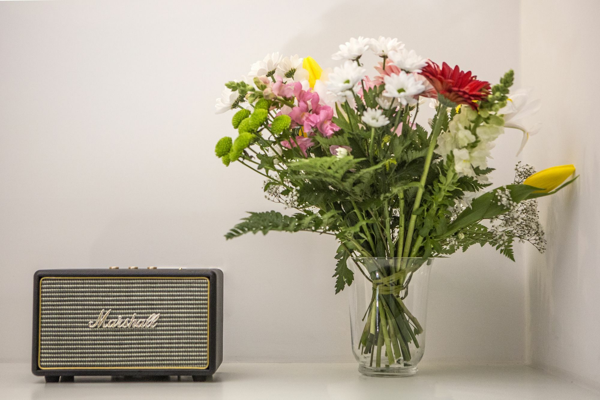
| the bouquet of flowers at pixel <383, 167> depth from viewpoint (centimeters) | 107.8 |
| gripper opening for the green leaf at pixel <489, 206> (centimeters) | 3.4 |
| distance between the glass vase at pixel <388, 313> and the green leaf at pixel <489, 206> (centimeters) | 20.5 |
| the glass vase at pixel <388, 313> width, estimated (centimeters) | 10.8 |
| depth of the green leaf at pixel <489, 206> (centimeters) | 107.2 |
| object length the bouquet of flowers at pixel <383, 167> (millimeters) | 489 |
